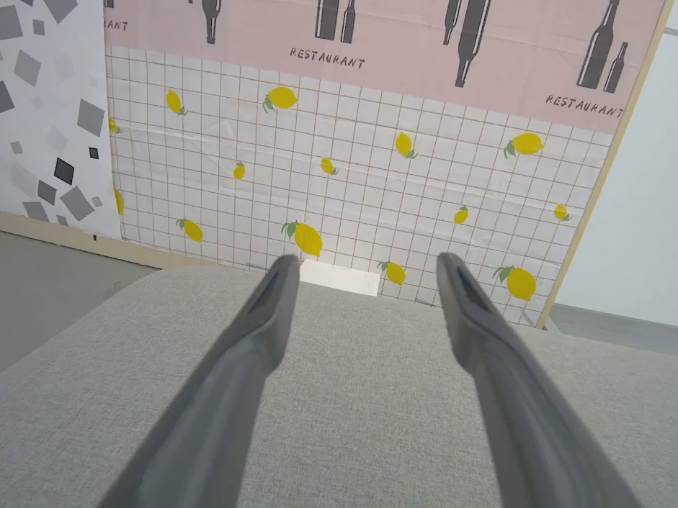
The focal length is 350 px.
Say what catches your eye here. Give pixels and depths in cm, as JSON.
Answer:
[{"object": "panel", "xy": [362, 174], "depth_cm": 88.2}]

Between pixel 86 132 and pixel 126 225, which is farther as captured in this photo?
pixel 126 225

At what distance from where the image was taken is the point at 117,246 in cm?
110.1

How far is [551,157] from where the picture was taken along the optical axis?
31.09 inches

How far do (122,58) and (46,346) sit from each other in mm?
820

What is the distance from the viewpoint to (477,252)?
0.906 metres

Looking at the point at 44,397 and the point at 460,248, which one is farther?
the point at 460,248

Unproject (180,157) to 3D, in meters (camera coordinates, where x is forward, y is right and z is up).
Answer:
(0.942, -0.422, 0.259)

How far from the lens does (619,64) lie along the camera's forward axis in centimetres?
69.8

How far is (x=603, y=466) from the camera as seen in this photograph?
0.058 m

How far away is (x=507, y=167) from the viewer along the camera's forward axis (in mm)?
815

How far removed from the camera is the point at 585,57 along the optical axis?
0.704 m

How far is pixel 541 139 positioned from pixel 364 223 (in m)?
0.462

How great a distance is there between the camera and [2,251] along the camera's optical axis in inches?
42.60

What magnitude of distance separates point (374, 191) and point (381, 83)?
0.824ft

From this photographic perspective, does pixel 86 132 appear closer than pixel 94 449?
No

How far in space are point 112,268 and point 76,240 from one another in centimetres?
16.1

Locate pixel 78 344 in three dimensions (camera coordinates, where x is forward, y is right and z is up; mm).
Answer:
(336, -245, -85)
